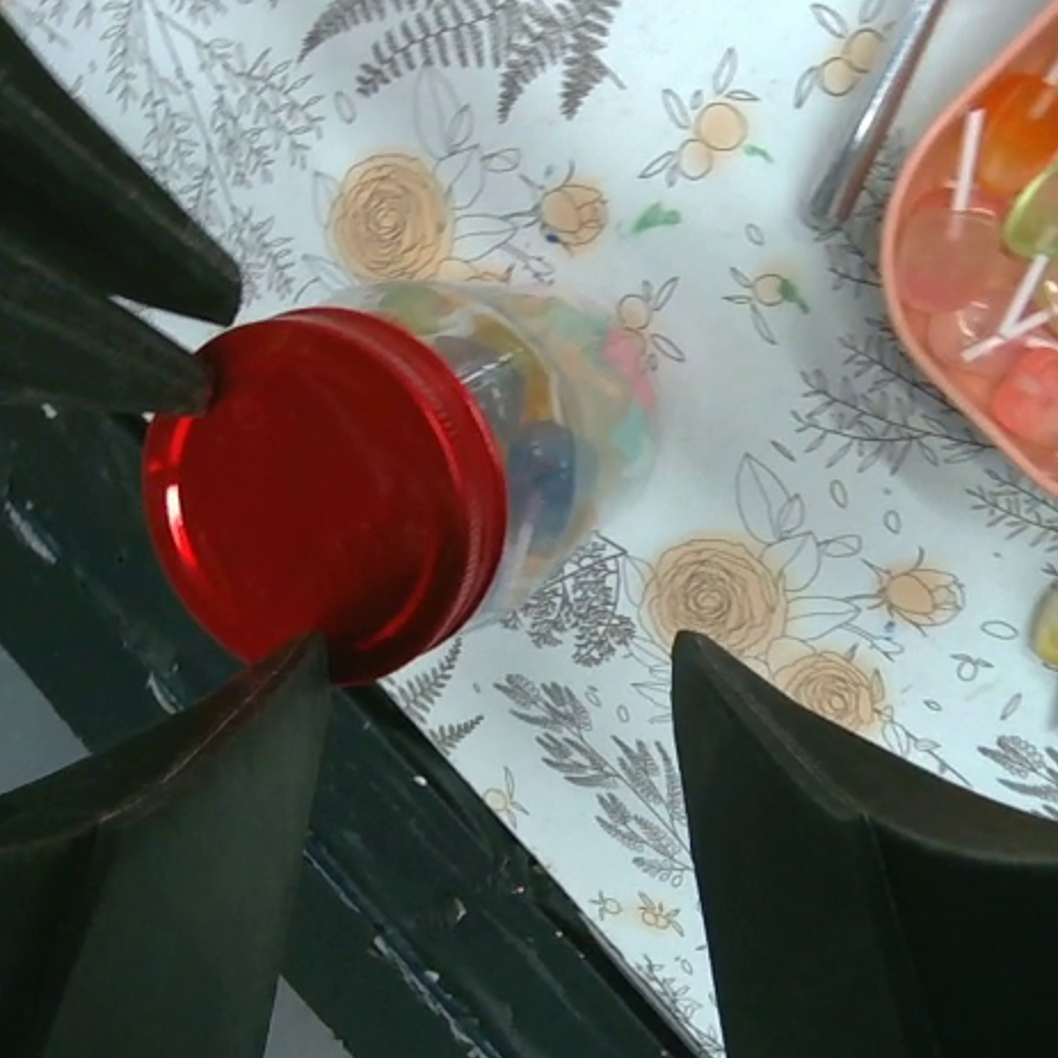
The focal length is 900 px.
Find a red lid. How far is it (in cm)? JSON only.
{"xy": [332, 503], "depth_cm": 14.3}
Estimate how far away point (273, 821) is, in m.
0.11
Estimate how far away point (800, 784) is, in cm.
8.5
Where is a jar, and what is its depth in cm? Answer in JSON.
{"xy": [407, 449], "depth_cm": 13.6}
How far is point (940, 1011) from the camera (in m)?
0.06
